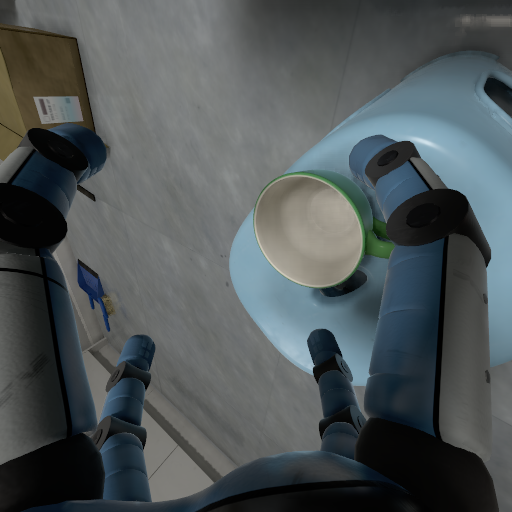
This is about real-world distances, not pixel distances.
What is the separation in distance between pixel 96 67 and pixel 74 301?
5.253 feet

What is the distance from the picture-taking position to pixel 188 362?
4.453ft

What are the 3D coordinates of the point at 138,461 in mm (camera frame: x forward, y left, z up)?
(98, 43, -76)

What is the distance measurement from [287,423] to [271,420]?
3.67 inches

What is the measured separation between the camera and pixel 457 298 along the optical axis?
4.8cm

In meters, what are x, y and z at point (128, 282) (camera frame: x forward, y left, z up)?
(1.378, 0.658, -0.137)

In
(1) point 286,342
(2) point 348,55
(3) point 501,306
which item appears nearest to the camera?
(3) point 501,306

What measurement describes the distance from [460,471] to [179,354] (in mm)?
1492

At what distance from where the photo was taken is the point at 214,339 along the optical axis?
42.81 inches

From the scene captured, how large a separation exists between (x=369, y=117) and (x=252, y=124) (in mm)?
420

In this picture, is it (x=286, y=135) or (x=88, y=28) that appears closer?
(x=286, y=135)

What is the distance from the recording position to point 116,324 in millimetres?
1837

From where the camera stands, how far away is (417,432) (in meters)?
0.040

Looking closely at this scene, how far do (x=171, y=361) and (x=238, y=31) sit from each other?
149.0 centimetres

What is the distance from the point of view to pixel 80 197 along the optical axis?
1.278 metres

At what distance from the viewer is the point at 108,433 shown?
0.351 feet

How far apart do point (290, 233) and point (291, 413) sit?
954 mm

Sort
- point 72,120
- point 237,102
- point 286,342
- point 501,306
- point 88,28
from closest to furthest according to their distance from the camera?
point 501,306
point 286,342
point 237,102
point 88,28
point 72,120

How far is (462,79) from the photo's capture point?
24.9cm

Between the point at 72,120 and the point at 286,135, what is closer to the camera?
the point at 286,135

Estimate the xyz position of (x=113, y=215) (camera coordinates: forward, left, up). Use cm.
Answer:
(115.1, 61.5, 17.5)

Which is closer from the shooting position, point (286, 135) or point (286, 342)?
point (286, 342)

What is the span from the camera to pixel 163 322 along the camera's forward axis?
1.328m
